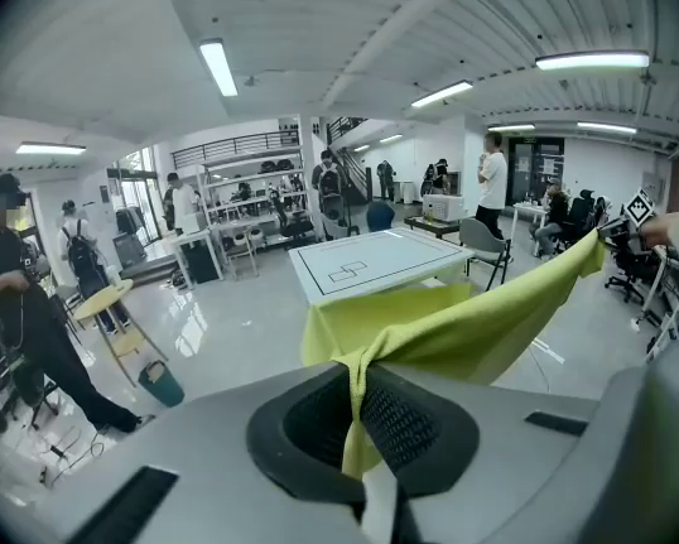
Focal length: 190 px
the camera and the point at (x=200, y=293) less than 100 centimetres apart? no
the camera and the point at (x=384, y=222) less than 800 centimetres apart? yes
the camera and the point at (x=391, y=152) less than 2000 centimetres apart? yes
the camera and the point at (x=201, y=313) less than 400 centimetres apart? yes
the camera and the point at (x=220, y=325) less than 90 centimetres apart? no
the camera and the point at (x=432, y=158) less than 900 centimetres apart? yes
